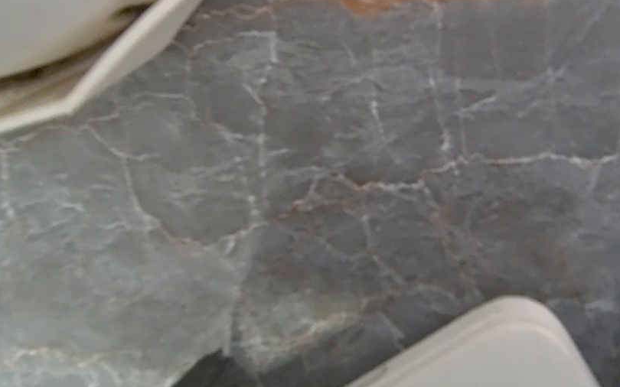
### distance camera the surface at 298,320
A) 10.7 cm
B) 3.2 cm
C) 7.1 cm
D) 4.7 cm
A) 10.7 cm

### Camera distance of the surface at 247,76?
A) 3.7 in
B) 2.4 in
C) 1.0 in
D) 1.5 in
A) 3.7 in

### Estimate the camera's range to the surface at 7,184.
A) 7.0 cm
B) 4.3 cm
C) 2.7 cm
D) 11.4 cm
D) 11.4 cm

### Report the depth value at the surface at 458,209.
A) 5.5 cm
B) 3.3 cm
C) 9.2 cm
C) 9.2 cm

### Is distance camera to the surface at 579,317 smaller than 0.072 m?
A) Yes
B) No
B) No

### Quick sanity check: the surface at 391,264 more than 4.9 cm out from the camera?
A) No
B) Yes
B) Yes

